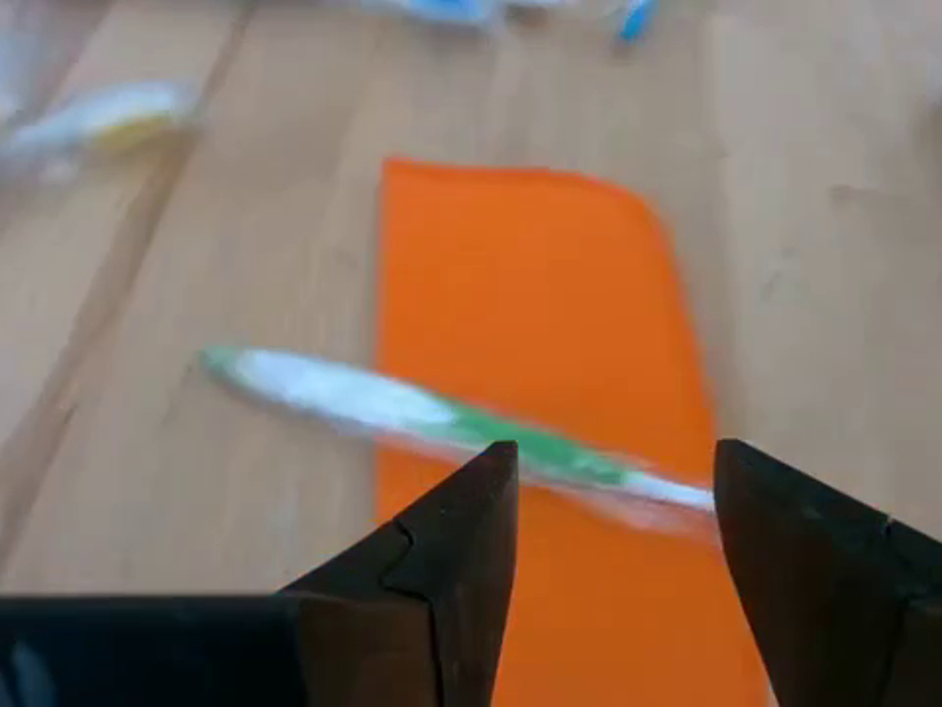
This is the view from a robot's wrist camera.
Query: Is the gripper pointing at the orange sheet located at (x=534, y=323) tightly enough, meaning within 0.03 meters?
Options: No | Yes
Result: Yes
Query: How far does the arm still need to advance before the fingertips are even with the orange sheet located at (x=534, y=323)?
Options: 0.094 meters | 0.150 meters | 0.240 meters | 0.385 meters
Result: 0.094 meters
